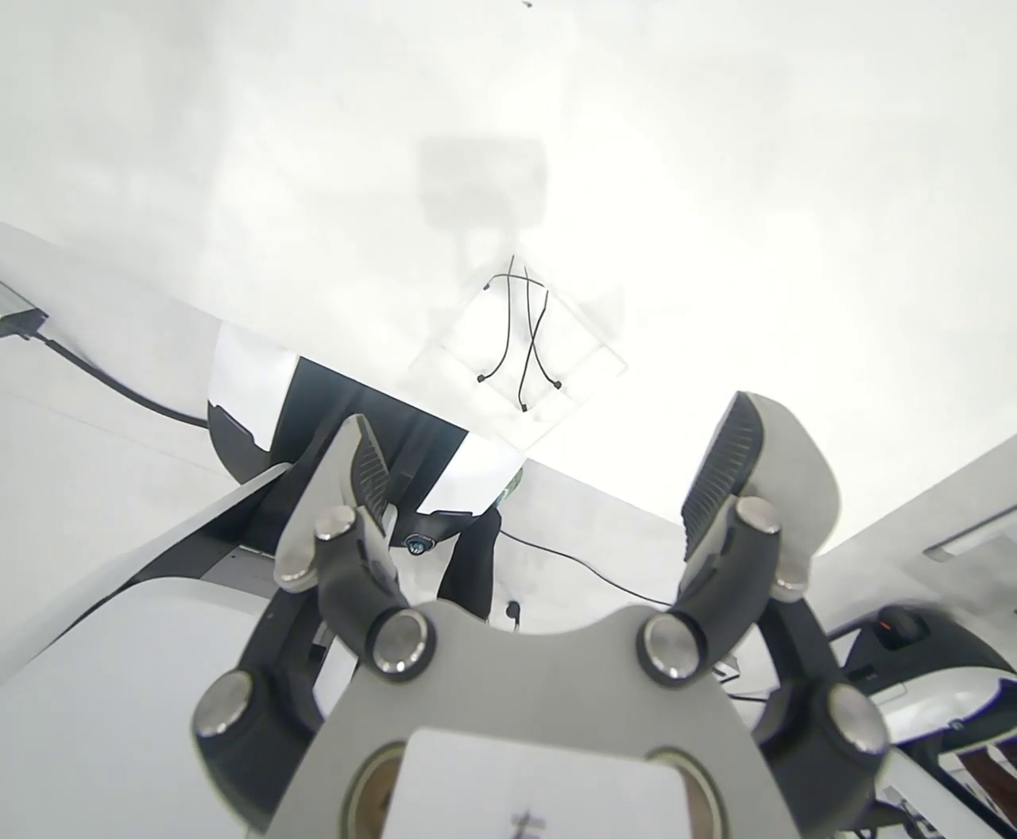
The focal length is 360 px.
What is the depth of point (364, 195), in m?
0.199
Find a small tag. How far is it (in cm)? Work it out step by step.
Position in the image: (461, 785)
Edges: (396, 783), (683, 783)
Apparent size = 683 - 396 = 287 px
Actual size ≈ 3.6 cm
Depth = focal length × actual size / apparent size = 360 × 3.6 / 287 = 4.5 cm
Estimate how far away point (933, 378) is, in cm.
24.8
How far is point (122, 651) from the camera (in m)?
0.237
